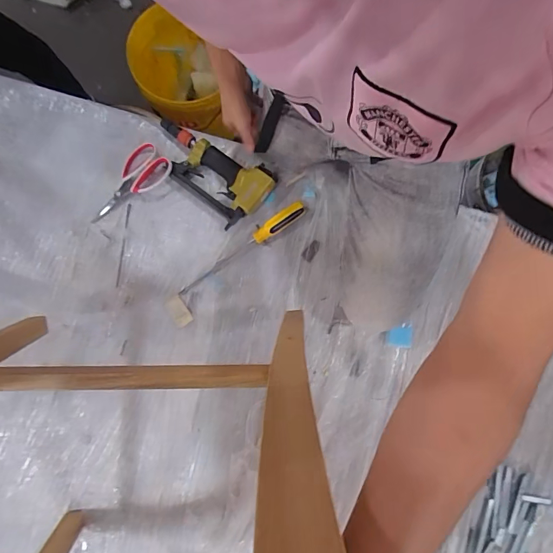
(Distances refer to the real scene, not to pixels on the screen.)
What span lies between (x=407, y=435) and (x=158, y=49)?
1.360 meters

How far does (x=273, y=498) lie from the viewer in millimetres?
242

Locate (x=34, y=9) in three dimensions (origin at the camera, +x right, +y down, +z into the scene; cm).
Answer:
(-92.3, -102.1, 156.8)

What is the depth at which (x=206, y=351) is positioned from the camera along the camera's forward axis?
765 mm

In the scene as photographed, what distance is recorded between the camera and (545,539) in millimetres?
719

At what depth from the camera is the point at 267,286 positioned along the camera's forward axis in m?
0.797

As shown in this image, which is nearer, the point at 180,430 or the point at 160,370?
the point at 160,370

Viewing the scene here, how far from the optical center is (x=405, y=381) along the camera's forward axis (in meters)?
0.770

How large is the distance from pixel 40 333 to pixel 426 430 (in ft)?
2.005

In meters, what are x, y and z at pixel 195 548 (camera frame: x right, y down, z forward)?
(-0.143, 0.477, 0.720)

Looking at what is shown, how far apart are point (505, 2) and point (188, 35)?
1.342m

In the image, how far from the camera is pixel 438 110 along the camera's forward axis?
0.734 feet

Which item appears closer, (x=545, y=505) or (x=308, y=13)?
(x=308, y=13)

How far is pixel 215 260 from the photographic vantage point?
0.799 meters

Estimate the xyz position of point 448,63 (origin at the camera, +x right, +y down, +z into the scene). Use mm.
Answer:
(84, -104, 200)

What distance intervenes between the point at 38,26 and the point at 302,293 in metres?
1.565

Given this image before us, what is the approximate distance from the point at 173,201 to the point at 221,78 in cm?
26.3

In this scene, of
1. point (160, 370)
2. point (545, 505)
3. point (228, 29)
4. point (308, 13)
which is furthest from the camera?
point (545, 505)

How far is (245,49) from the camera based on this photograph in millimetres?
305

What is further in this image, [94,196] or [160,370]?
[94,196]

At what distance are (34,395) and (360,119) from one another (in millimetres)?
773

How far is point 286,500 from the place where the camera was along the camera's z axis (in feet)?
0.785

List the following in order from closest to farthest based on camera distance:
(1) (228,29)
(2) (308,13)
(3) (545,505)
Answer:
(2) (308,13) → (1) (228,29) → (3) (545,505)
